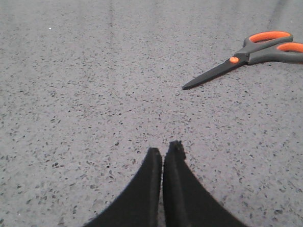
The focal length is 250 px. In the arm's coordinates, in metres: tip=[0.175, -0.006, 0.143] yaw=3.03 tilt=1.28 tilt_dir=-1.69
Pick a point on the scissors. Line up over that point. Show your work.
Scissors: at (255, 53)
Spot straight below the gripper: (158, 211)
Offset right in the picture ≈ 0.111 m
Offset up in the picture ≈ 0.194 m
Picture right, in the arm's axes = (cos(yaw), sin(yaw)) = (cos(3.03), sin(3.03)) = (-0.994, 0.111)
Picture up, in the arm's axes = (-sin(yaw), cos(yaw)) = (-0.111, -0.994)
Move = offset right × picture right + offset up × picture up = 0.111 × (-0.994, 0.111) + 0.194 × (-0.111, -0.994) = (-0.132, -0.181) m
New position = tip + move = (0.175, -0.006) + (-0.132, -0.181) = (0.043, -0.187) m
Distance to move = √((-0.132)² + (-0.181)²) = 0.224 m
Lined up before the move (within 0.02 m)? 0.224 ≥ 0.02, so no
